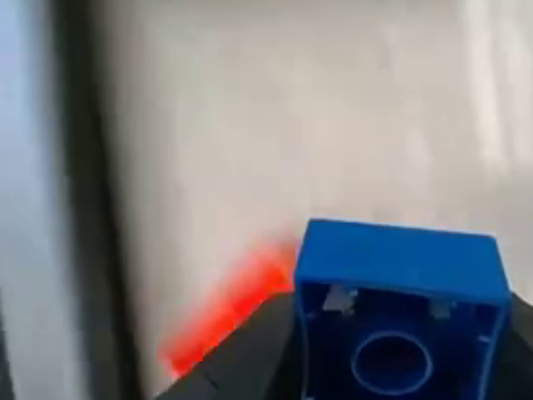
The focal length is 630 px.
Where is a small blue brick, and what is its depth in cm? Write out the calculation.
Position in the image: (402, 294)
Edge pixels: (300, 326), (494, 345)
Apparent size = √((494 - 300)² + (345 - 326)²) = 195 px
Physical size ≈ 2.9 cm
Depth = focal length × physical size / apparent size = 630 × 2.9 / 195 = 9.4 cm
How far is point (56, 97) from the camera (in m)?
0.258
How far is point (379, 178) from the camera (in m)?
0.213
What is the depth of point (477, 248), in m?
0.096
